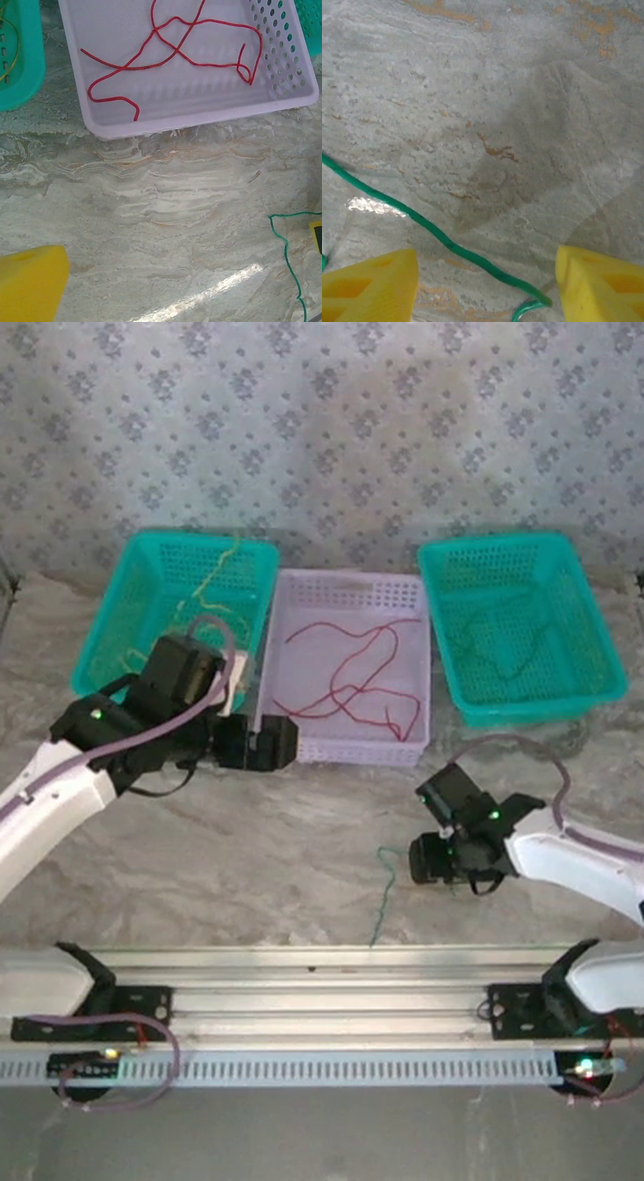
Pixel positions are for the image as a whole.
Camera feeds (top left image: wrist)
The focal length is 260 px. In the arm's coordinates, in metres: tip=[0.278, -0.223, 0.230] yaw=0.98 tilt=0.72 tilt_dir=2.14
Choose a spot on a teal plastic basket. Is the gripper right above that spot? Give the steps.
Teal plastic basket: at (23, 87)
Spot straight below the gripper: (135, 229)
Gap right in the picture ≈ -0.092 m
Gap up in the picture ≈ 0.103 m
Picture right, in the arm's axes = (cos(yaw), sin(yaw)) = (cos(0.98), sin(0.98)) = (0.557, 0.830)
Picture up, in the arm's axes = (-sin(yaw), cos(yaw)) = (-0.830, 0.557)
Move = gap right * picture right + gap up * picture up = -0.092 * (0.557, 0.830) + 0.103 * (-0.830, 0.557) = (-0.137, -0.019) m
New position = tip + move = (0.278, -0.223) + (-0.137, -0.019) = (0.141, -0.242) m
Length of the move = sqrt((-0.137)^2 + (-0.019)^2) = 0.138 m
Lined up (within 0.02 m)? 0.138 >= 0.02, so no
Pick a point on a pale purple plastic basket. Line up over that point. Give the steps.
Pale purple plastic basket: at (198, 117)
Spot straight below the gripper: (135, 229)
Gap right in the picture ≈ 0.045 m
Gap up in the picture ≈ 0.105 m
Picture right, in the arm's axes = (cos(yaw), sin(yaw)) = (cos(0.98), sin(0.98)) = (0.557, 0.830)
Picture up, in the arm's axes = (-sin(yaw), cos(yaw)) = (-0.830, 0.557)
Move = gap right * picture right + gap up * picture up = 0.045 * (0.557, 0.830) + 0.105 * (-0.830, 0.557) = (-0.062, 0.096) m
New position = tip + move = (0.278, -0.223) + (-0.062, 0.096) = (0.216, -0.127) m
Length of the move = sqrt((-0.062)^2 + 0.096^2) = 0.114 m
Already lined up (within 0.02 m)? 0.114 >= 0.02, so no
